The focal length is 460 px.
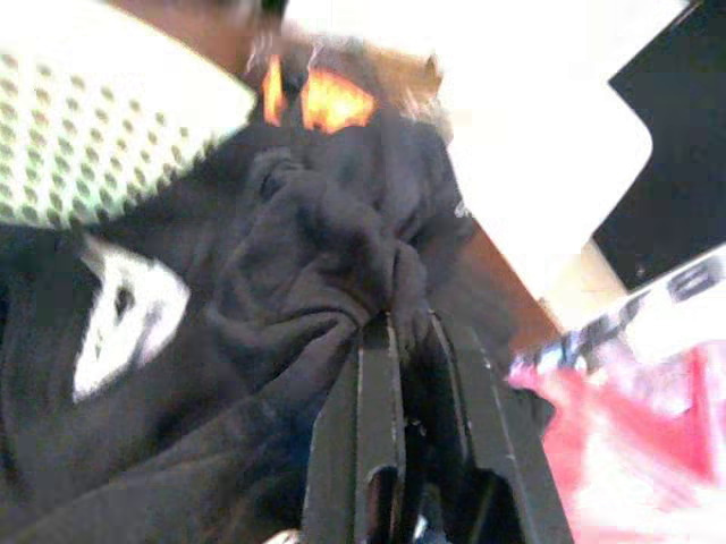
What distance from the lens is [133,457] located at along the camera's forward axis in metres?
0.113

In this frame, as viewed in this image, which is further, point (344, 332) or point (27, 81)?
point (27, 81)

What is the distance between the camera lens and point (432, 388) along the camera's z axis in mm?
86

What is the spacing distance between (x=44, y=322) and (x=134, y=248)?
3.7cm

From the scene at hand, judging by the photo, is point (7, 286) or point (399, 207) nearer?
point (399, 207)

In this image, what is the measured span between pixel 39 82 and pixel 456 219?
0.529 feet

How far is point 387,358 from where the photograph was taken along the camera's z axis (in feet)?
0.267

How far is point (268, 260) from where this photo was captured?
0.116 m

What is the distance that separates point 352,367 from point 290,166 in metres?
0.072

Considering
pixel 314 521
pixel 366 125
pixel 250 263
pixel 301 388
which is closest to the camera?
pixel 314 521

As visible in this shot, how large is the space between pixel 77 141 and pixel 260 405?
6.04 inches

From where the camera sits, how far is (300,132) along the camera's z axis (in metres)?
0.146

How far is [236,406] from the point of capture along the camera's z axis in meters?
0.105

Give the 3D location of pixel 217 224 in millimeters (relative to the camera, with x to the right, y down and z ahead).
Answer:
(-46, -13, 145)

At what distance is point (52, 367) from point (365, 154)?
4.62 inches

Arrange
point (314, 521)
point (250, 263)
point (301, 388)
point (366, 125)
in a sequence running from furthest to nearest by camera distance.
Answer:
point (366, 125) > point (250, 263) > point (301, 388) > point (314, 521)

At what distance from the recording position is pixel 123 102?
0.182 m

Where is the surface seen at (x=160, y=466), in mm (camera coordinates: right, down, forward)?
(-42, 41, 95)

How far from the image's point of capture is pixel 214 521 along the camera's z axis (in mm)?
92

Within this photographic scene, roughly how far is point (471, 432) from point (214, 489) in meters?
0.056

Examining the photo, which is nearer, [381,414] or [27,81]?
[381,414]

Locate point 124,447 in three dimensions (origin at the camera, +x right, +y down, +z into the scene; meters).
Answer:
(-0.061, 0.046, 0.116)

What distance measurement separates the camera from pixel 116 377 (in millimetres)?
134
